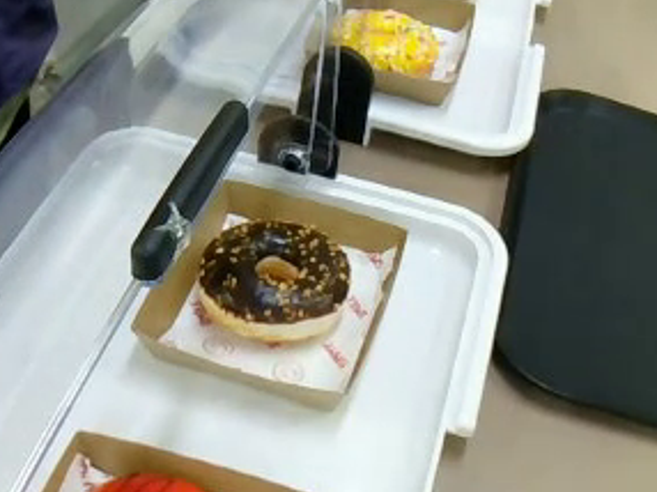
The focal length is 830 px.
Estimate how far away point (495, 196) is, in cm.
61.5
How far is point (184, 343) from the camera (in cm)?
49.0
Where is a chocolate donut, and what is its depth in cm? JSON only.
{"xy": [274, 277], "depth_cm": 50.7}
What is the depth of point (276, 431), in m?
0.465
